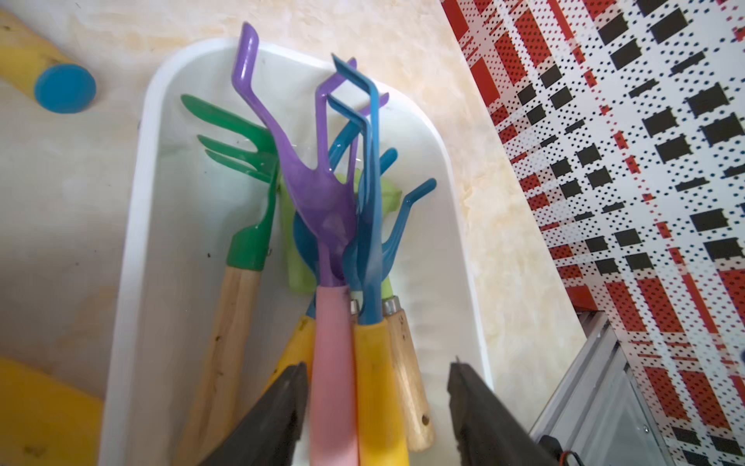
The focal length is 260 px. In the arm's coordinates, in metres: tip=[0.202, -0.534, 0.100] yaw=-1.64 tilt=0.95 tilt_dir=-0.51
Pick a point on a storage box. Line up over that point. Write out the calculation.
Storage box: pixel (141, 226)
Spot straight below the gripper: (336, 367)
Error right in the picture ≈ -0.081 m
Error up in the picture ≈ 0.046 m
Picture right, in the arm's axes = (cos(yaw), sin(yaw)) = (cos(-1.64), sin(-1.64)) = (-0.069, -0.998)
Picture up, in the arm's axes = (-sin(yaw), cos(yaw)) = (0.998, -0.069)
Move = error right * picture right + error up * picture up = -0.081 * (-0.069, -0.998) + 0.046 * (0.998, -0.069) = (0.051, 0.078) m
New position = tip + move = (0.202, -0.534) + (0.051, 0.078) = (0.253, -0.456) m
Length of the move = sqrt(0.051^2 + 0.078^2) = 0.093 m
Lined up before the move (within 0.02 m)? 0.093 >= 0.02, so no
